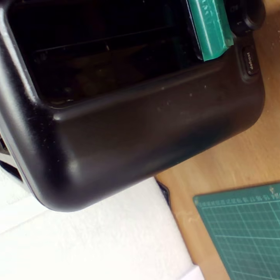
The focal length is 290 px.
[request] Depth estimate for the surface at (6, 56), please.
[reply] roughly 161 mm
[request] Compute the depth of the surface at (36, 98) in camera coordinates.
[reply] roughly 164 mm
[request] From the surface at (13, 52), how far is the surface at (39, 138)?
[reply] roughly 46 mm
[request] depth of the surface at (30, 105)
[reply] roughly 164 mm
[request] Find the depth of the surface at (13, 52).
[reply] roughly 161 mm
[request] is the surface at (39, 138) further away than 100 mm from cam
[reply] yes
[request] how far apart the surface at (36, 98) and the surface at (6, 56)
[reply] roughly 25 mm
